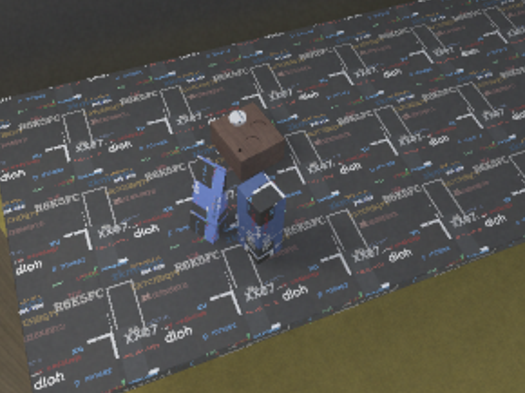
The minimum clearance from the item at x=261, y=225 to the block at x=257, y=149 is 10.5 centimetres.
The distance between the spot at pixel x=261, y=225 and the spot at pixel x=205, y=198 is 12.5 centimetres.
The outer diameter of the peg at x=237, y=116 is 3.2 centimetres.
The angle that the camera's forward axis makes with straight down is 33°.
